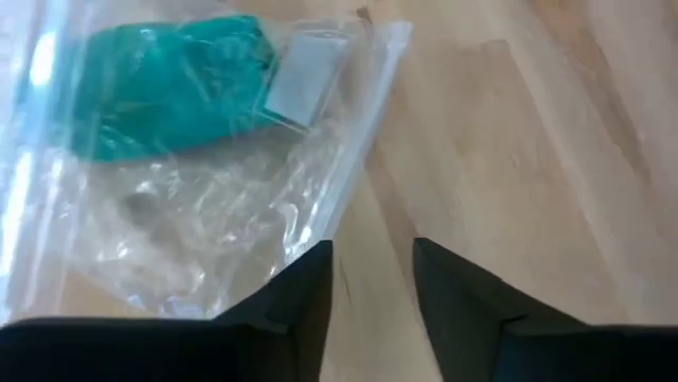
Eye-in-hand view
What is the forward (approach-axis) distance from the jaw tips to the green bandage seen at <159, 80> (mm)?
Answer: roughly 90 mm
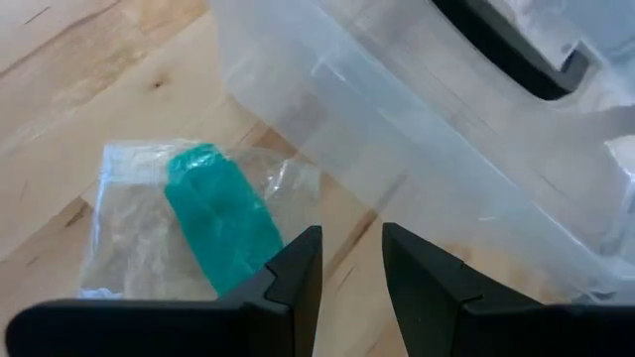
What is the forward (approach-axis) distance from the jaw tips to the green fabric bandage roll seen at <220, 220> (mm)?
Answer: roughly 91 mm
